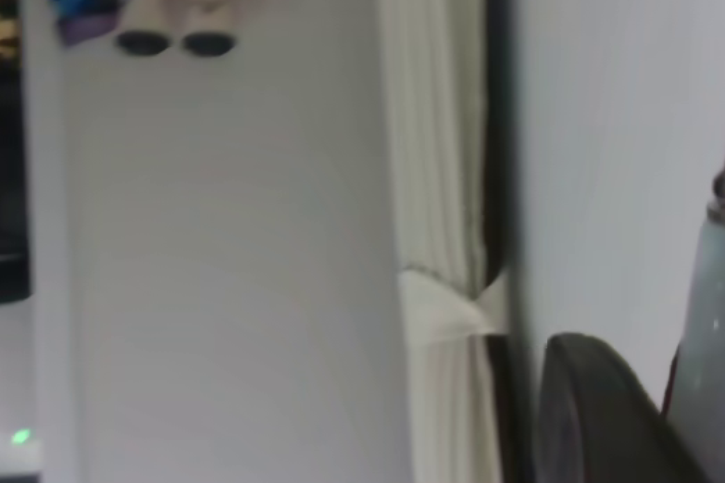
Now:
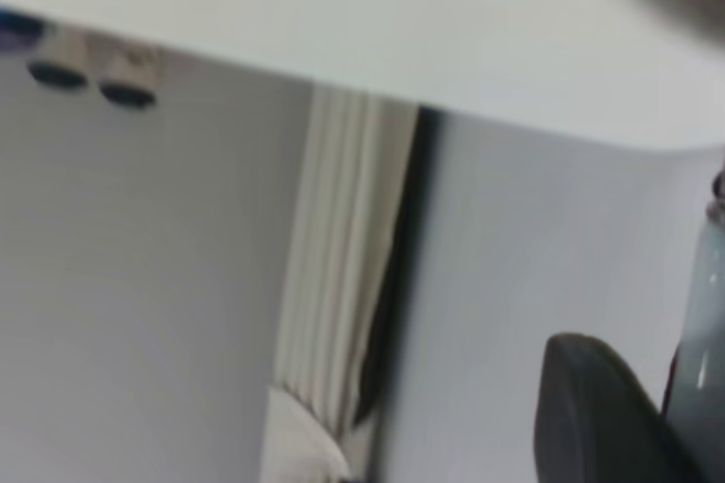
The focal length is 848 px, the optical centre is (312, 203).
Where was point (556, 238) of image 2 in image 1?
[628, 20]
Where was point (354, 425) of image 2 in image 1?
[487, 282]
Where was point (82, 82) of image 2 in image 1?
[167, 42]
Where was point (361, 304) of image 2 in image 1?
[468, 169]
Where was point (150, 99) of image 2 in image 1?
[232, 41]
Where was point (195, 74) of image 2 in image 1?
[264, 7]
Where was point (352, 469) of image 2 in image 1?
[493, 322]
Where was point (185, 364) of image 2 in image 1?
[320, 276]
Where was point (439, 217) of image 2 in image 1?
[522, 62]
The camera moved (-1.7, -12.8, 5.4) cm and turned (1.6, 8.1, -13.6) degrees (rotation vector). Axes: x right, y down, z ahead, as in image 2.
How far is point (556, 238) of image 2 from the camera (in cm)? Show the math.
Same point in image 1: (628, 20)
Lens distortion: small
Without the rotation = (628, 20) rotated by (-1.6, -8.1, 13.6) degrees = (527, 114)
Disparity in y = 114 - 238 = -124 px
Pixels from centre = 114 - 203 = -89 px
Depth = (focal length * move down - pixels from centre * move ahead) / disparity = (848 * (-12.8) - (-89) * 5.4) / (-124) = (-10854.4 - (-480.6)) / (-124) = -10373.8 / (-124) = 83.7 cm
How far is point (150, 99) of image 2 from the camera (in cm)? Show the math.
Same point in image 1: (232, 41)
Lens distortion: small
Without the rotation = (232, 41) rotated by (-1.6, -8.1, 13.6) degrees = (149, 33)
Disparity in y = 33 - 99 = -66 px
Pixels from centre = 33 - 203 = -170 px
Depth = (focal length * move down - pixels from centre * move ahead) / disparity = (848 * (-12.8) - (-170) * 5.4) / (-66) = (-10854.4 - (-918)) / (-66) = -9936.4 / (-66) = 150.6 cm
